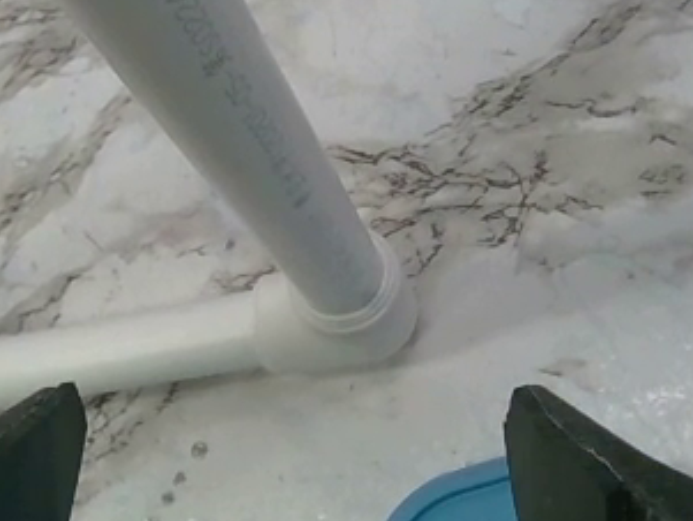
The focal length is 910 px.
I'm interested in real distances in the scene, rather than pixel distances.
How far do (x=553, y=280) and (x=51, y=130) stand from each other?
0.210m

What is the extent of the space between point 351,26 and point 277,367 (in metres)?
0.140

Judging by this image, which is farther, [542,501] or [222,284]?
[222,284]

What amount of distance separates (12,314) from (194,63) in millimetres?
230

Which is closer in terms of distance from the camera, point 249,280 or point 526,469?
point 526,469

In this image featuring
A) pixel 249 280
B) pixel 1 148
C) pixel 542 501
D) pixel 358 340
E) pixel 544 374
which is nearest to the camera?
pixel 542 501

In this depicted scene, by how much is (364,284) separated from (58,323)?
145 mm

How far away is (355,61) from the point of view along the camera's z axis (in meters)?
0.343

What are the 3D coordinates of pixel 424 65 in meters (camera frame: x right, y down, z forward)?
(0.029, -0.071, 0.336)

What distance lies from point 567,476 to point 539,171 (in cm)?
21.1

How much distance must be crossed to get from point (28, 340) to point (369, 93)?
5.93 inches

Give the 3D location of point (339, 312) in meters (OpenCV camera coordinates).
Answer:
(-0.002, 0.015, 0.254)

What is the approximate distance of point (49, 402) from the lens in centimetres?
13.6

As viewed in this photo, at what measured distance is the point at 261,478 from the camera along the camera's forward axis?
29.6cm

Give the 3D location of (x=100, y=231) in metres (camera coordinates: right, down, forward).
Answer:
(-0.095, -0.011, 0.345)

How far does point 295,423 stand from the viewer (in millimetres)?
300

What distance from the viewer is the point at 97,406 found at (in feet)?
1.049

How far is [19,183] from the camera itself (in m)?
0.362

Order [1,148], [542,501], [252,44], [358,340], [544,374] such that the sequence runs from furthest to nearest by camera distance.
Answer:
[1,148] → [544,374] → [358,340] → [252,44] → [542,501]

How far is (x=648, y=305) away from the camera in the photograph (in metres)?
0.286

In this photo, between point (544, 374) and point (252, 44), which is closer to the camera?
point (252, 44)

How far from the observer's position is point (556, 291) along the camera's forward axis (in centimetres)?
29.5

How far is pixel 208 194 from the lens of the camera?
0.339 m
